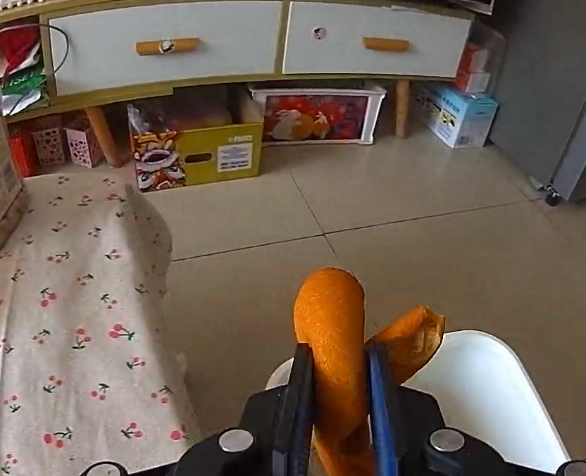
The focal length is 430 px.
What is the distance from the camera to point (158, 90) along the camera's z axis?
836mm

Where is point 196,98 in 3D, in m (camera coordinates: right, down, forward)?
(-0.246, -0.344, 1.026)

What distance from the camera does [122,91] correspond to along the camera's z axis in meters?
0.809

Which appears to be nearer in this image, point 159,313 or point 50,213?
point 159,313

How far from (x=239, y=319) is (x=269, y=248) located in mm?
172

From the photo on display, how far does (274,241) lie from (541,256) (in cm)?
58.8

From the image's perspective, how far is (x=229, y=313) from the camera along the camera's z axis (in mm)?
681

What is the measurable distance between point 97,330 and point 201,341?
0.377 m

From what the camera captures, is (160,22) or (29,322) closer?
(29,322)

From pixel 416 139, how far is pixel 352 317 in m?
1.145

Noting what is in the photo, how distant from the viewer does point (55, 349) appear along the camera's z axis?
0.831 ft

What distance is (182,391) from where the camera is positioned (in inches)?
10.37

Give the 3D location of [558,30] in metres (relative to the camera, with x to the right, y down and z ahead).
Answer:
(0.643, -0.530, 0.844)

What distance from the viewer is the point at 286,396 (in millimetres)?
93

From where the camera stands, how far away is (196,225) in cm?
82.7

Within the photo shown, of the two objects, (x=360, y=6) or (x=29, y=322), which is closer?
(x=29, y=322)

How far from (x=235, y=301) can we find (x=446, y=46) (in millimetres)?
789

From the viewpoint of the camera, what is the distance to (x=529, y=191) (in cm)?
104.2

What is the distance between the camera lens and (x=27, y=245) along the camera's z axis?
1.036 ft

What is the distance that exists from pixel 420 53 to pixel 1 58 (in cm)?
96.5

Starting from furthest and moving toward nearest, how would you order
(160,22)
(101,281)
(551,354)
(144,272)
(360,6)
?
(360,6) > (160,22) > (551,354) > (144,272) > (101,281)

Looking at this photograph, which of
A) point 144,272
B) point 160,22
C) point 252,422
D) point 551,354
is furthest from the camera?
point 160,22

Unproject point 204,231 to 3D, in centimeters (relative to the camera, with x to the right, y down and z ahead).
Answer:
(-16.9, -1.3, 81.9)
